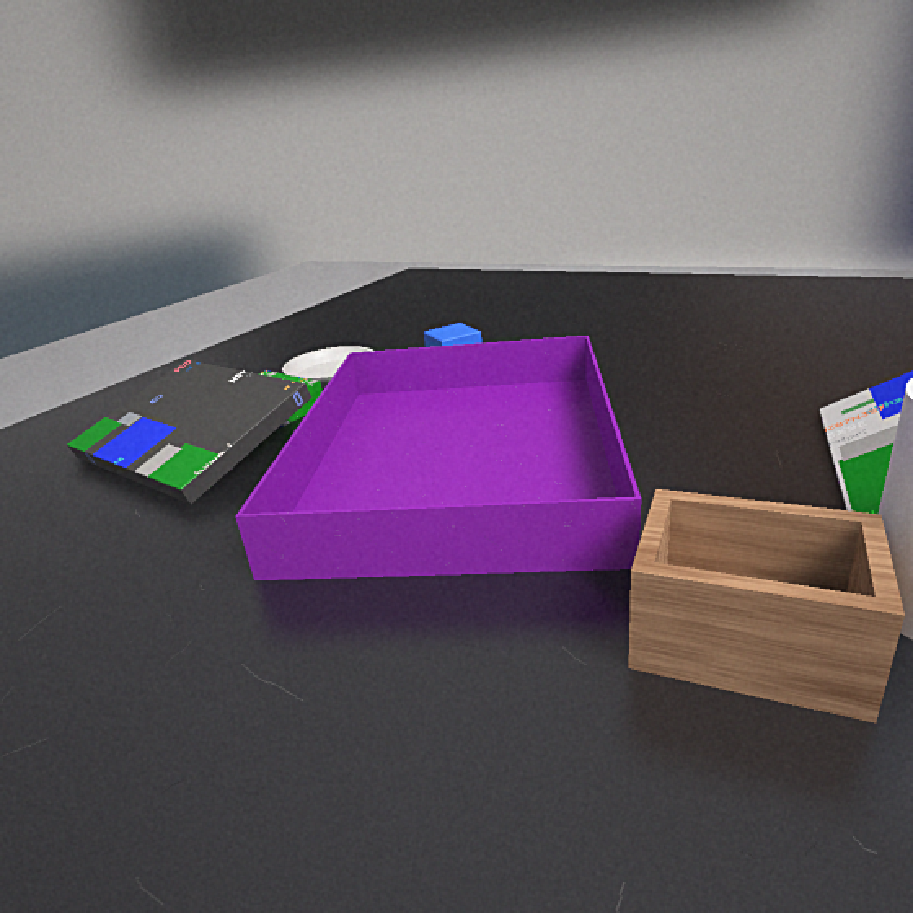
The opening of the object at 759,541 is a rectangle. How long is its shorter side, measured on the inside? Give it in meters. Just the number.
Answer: 0.05
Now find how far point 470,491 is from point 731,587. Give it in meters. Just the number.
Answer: 0.19
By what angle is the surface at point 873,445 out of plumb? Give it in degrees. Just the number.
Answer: 59
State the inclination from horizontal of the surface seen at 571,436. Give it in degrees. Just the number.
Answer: 0
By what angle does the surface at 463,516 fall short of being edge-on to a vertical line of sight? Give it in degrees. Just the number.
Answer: 1
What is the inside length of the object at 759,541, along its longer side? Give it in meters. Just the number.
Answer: 0.07
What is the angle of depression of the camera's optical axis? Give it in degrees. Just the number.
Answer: 27
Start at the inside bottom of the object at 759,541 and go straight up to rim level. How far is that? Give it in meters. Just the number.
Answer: 0.04
